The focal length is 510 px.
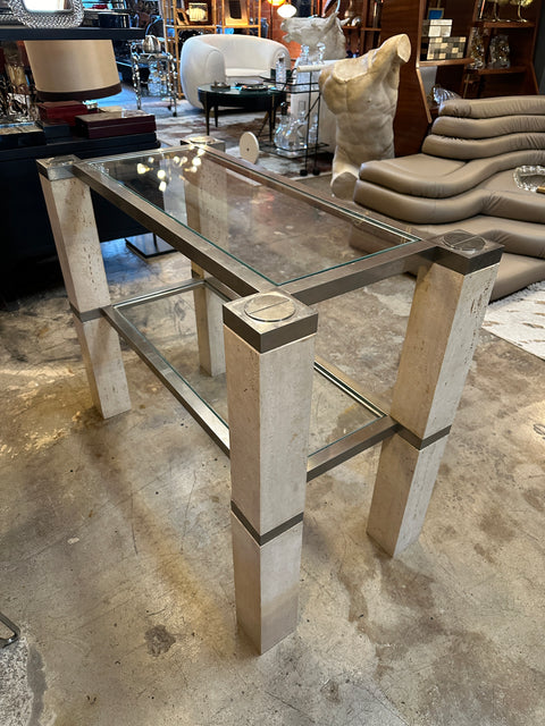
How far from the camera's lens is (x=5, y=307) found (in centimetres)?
252

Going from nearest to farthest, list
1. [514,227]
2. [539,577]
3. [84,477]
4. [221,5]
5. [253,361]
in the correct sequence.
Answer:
[253,361] < [539,577] < [84,477] < [514,227] < [221,5]

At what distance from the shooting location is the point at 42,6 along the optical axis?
57.8 inches

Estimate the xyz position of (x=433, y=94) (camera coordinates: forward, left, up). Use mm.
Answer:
(3945, -1233, 2060)

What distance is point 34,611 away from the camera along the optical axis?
4.13 ft

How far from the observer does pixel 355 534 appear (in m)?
1.47

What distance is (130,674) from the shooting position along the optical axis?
1.14 meters

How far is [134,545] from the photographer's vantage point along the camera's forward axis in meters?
1.42

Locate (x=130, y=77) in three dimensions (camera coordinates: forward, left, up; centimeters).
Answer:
(917, 254, 509)

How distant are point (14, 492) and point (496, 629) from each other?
1.39 meters

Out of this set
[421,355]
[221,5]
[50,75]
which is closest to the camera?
[421,355]

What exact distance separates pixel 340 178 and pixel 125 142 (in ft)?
5.70

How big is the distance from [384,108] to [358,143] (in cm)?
29

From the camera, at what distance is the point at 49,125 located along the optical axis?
2.29m

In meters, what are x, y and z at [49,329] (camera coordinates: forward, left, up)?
(2.37, 1.03, 0.15)

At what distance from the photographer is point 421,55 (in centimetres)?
366

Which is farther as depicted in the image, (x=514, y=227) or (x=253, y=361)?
(x=514, y=227)

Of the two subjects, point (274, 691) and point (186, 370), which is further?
point (186, 370)

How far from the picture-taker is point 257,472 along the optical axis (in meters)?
0.86

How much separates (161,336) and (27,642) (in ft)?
2.81

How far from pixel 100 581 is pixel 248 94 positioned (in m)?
4.64

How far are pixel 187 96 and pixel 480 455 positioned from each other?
6.40m

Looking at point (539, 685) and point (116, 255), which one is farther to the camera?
point (116, 255)
